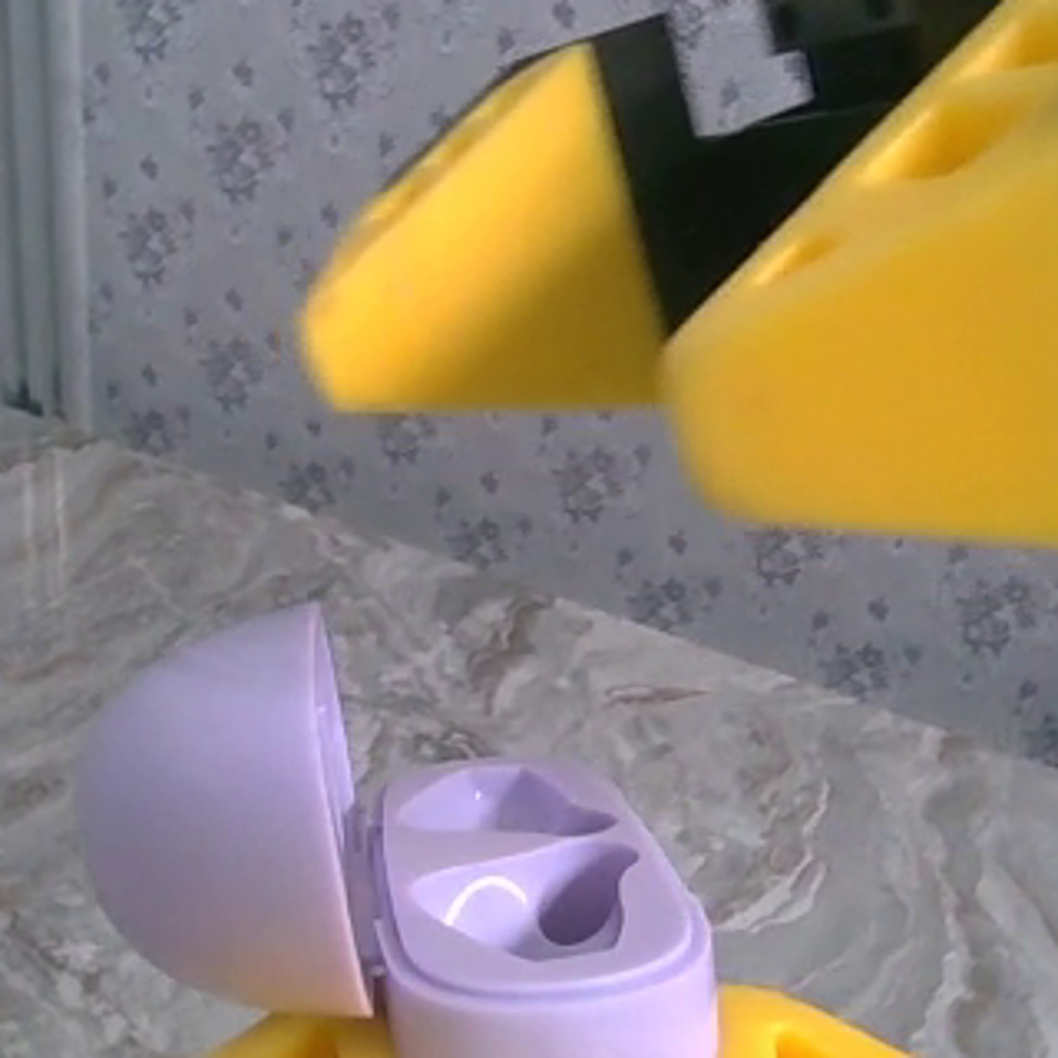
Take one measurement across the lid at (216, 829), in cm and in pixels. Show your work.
Actual size ≈ 2.2 cm
Edges: (202, 638), (230, 1001)
Size in the image = √((230 - 202)² + (1001 - 638)²) = 364 px
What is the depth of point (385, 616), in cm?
65.5
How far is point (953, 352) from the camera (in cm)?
9.4
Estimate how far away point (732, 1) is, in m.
0.60
